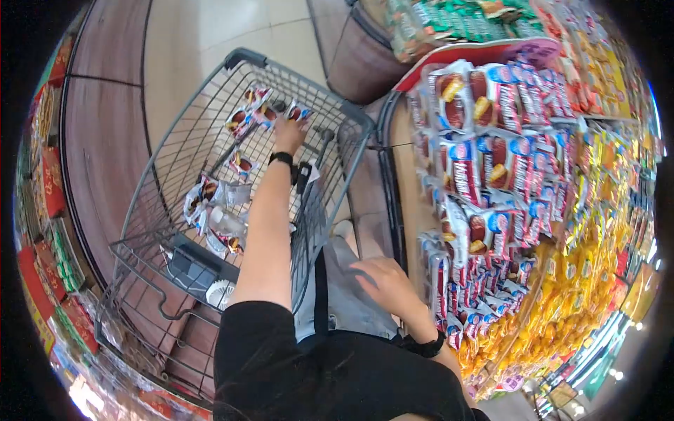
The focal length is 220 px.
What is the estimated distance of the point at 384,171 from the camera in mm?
450

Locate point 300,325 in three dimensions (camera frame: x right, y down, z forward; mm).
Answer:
(-96, 257, 428)

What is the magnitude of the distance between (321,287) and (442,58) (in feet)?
1.776

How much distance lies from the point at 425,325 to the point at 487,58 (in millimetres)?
445

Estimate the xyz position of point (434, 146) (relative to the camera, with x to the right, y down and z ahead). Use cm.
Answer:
(14.1, -9.9, 30.0)

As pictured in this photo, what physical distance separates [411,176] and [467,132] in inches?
8.48

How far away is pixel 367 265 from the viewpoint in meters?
0.344

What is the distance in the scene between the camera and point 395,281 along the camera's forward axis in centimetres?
32.1

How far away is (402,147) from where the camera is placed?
1.379 feet

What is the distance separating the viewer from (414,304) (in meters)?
0.313

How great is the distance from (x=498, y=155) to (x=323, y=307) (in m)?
0.450

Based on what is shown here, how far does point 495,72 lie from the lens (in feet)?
0.548

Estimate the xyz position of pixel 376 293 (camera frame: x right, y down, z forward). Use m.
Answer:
(0.054, 0.132, 0.326)

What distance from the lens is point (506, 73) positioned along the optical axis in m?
0.158

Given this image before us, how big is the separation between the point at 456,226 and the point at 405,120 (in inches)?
9.80

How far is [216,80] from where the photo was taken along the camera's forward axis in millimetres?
365

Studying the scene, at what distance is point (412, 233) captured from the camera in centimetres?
48.9

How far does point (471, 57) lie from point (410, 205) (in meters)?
0.336
